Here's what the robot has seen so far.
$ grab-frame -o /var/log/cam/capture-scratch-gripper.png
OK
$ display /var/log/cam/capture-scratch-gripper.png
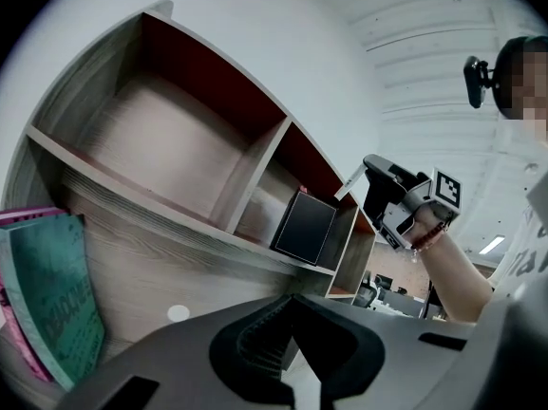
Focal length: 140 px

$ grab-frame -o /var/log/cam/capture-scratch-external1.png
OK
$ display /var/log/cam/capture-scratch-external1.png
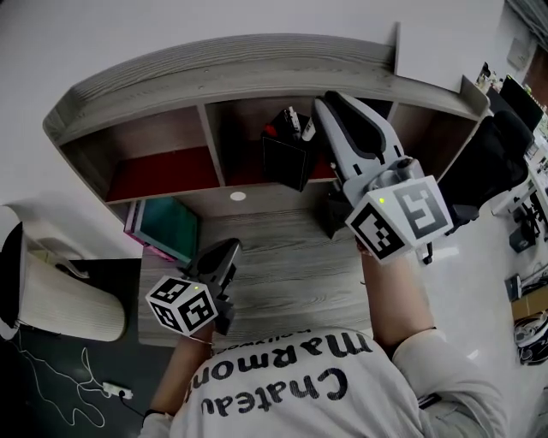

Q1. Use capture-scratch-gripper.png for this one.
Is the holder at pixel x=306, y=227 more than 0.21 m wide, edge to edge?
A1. No.

